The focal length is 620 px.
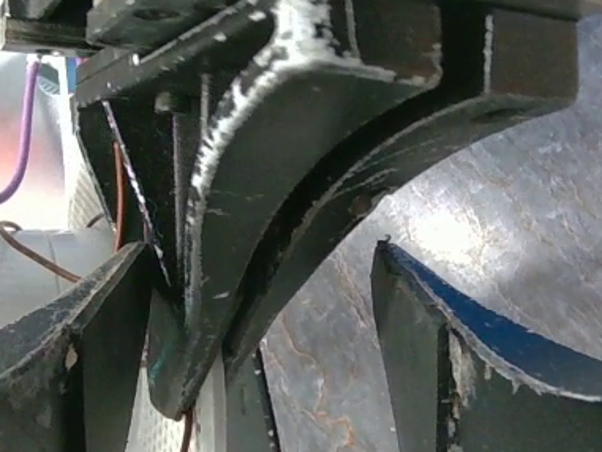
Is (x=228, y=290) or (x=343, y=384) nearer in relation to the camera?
(x=228, y=290)

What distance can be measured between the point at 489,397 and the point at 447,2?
4.8 centimetres

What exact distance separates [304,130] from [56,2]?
6.3 cm

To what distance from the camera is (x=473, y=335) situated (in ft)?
0.304

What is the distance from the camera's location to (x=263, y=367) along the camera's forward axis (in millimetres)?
348

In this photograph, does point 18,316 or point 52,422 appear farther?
point 18,316

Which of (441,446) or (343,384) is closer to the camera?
(441,446)

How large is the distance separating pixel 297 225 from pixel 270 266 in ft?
0.041

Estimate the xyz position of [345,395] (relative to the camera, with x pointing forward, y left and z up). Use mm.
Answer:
(323, -22, -86)

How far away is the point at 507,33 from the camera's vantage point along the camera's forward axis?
8.1 centimetres

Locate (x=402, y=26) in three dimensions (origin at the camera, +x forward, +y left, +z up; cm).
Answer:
(7.1, -1.2, 2.3)

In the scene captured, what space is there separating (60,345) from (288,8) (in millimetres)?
57

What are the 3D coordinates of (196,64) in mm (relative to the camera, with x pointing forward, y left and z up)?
(92, 16, 25)

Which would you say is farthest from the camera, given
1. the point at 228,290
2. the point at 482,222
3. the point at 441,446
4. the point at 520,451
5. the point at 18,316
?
the point at 482,222

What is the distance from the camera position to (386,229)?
13.06 inches

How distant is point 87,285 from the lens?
0.115m

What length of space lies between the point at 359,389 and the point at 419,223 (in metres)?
0.090

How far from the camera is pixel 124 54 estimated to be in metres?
0.112

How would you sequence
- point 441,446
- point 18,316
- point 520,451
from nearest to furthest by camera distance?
point 520,451 < point 441,446 < point 18,316

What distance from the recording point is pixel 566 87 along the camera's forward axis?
8.8 centimetres

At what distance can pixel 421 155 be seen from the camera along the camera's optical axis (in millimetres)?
105

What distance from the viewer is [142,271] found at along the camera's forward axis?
139 mm

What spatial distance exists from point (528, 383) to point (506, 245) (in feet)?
0.796
